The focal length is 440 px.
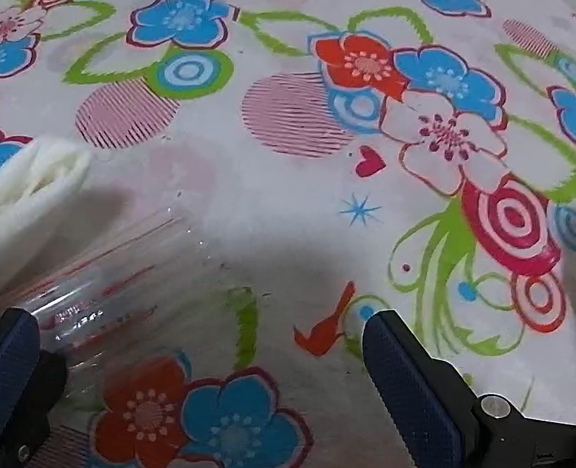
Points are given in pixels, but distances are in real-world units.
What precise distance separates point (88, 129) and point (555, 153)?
248 millimetres

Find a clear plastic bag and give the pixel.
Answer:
[127,271]

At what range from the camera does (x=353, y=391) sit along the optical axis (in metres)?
0.134

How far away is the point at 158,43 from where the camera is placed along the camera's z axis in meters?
0.237

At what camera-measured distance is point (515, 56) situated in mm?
259

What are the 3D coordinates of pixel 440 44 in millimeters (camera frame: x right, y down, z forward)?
(106, -120, 256)

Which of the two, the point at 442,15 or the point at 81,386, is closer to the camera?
the point at 81,386

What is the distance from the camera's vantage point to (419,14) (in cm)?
27.9

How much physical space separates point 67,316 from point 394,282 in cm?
11.9

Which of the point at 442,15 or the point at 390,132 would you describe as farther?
the point at 442,15

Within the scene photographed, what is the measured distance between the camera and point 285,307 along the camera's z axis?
148mm

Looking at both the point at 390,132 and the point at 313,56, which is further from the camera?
the point at 313,56

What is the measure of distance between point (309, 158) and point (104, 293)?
102 millimetres

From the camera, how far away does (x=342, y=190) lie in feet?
0.589

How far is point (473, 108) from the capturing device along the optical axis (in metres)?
0.219

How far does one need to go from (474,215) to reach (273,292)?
0.094 m

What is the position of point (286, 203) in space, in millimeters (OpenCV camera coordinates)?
(-1, -12, 174)

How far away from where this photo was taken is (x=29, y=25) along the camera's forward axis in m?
0.256
